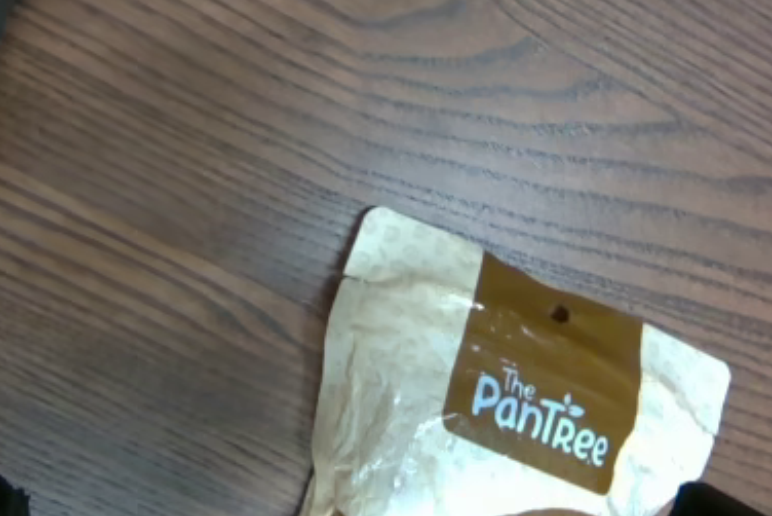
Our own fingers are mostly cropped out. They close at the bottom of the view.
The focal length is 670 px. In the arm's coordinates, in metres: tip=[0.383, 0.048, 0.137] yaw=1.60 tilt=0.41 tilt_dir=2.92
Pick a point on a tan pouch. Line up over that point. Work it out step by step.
Tan pouch: pixel (520, 412)
Going straight down, the gripper lands at: (290, 348)
Gap right in the image ≈ 0.074 m
Gap up in the image ≈ -0.016 m
Image right, in the arm's axes = (cos(yaw), sin(yaw)) = (cos(1.60), sin(1.60)) = (-0.029, 1.000)
Image up, in the arm's axes = (-sin(yaw), cos(yaw)) = (-1.000, -0.029)
Move = gap right * image right + gap up * image up = 0.074 * (-0.029, 1.000) + (-0.016) * (-1.000, -0.029) = (0.014, 0.074) m
New position = tip + move = (0.383, 0.048) + (0.014, 0.074) = (0.397, 0.122) m
Distance to move = sqrt(0.014^2 + 0.074^2) = 0.075 m
Lined up already (within 0.02 m)? 0.075 >= 0.02, so no
